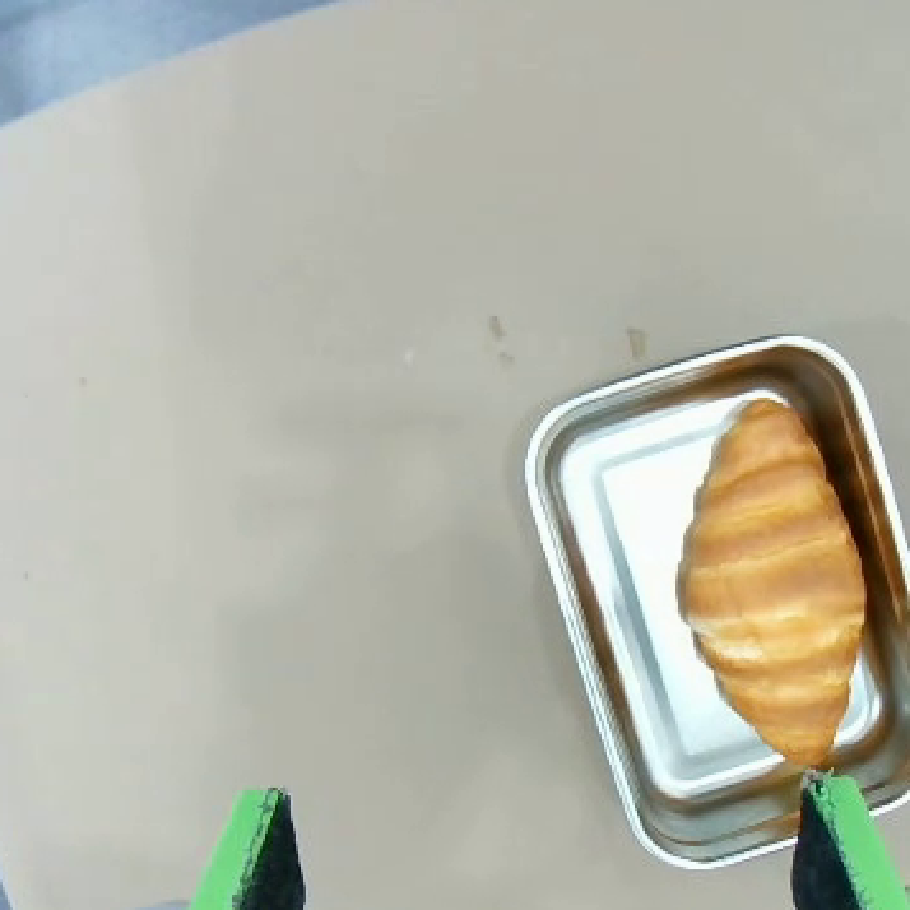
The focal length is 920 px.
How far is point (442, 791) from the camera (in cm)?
39.1
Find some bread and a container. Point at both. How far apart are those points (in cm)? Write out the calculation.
Bread: pixel (768, 585), depth ~ 33.1 cm
Container: pixel (623, 452), depth ~ 36.8 cm
Offset in the image plane ~ 7.2 cm
Depth offset = 36.8 - 33.1 = 3.7 cm
Distance = sqrt(offset in the image plane**2 + depth offset**2) = sqrt(7.2**2 + 3.7**2) = 8.1 cm
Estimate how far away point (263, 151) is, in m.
0.370
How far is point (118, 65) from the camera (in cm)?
120.8
